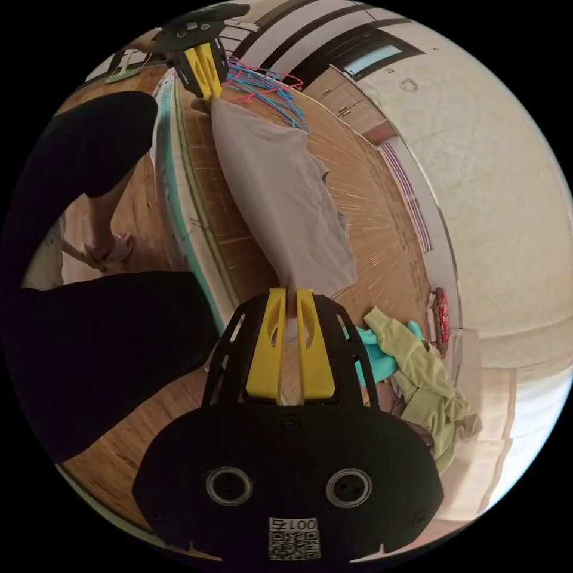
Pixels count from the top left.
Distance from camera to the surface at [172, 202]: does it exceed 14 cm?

yes

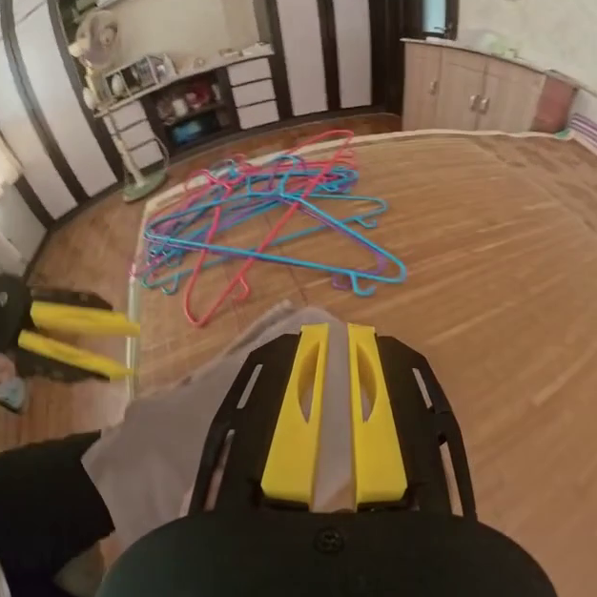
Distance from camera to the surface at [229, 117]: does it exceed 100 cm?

yes

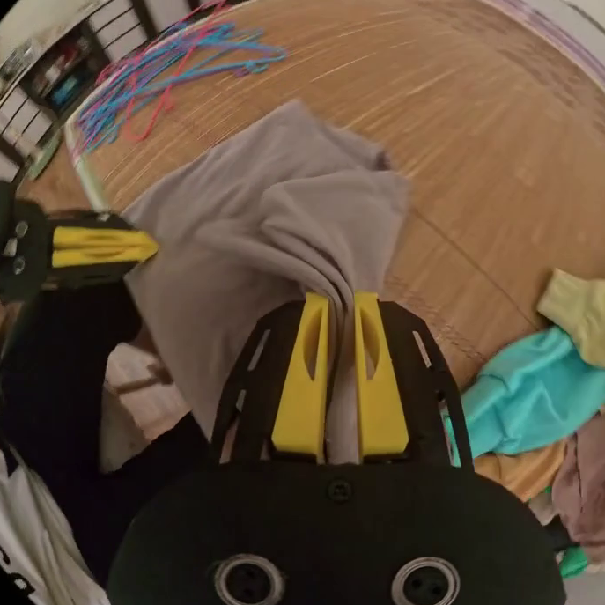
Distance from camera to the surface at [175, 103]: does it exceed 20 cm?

yes

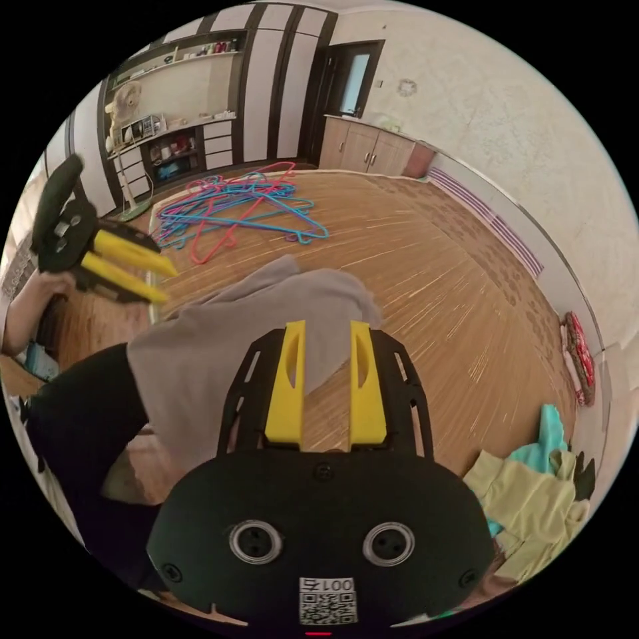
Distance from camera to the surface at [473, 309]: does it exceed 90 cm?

no

